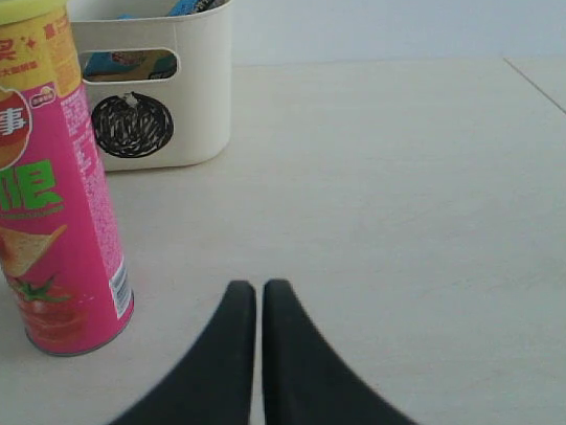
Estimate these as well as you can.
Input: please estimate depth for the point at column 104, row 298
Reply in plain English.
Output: The z-distance from the camera to the point at column 104, row 298 is 0.285 meters.
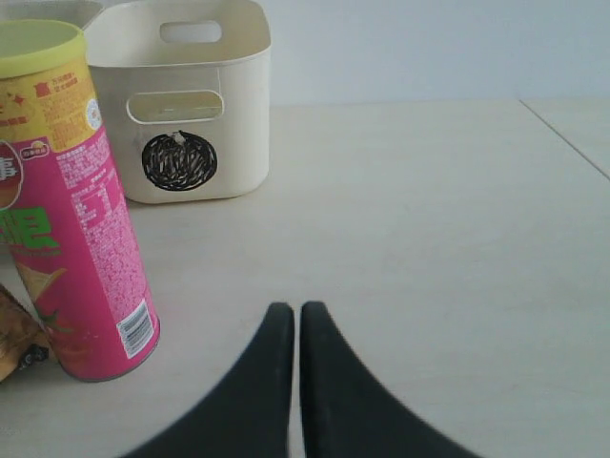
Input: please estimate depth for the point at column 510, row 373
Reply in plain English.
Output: The z-distance from the camera to the point at column 510, row 373 is 0.290 meters.
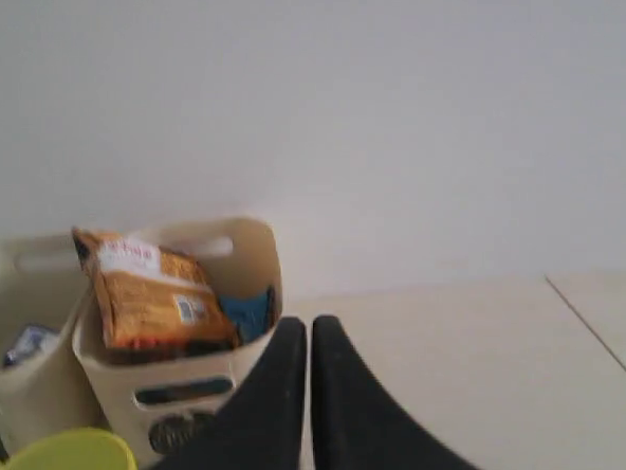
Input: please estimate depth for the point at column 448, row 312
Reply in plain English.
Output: The z-distance from the camera to the point at column 448, row 312 is 0.637 meters.
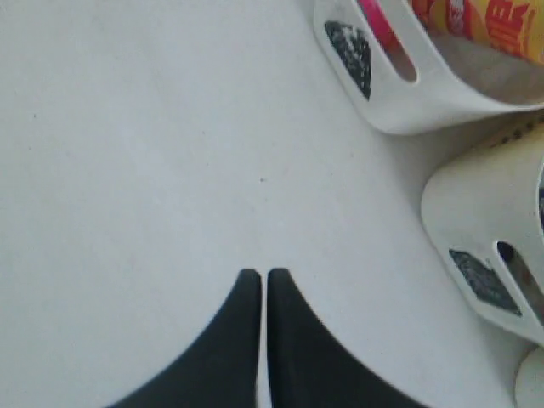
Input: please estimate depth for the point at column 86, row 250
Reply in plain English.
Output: The z-distance from the camera to the point at column 86, row 250 is 0.326 meters.
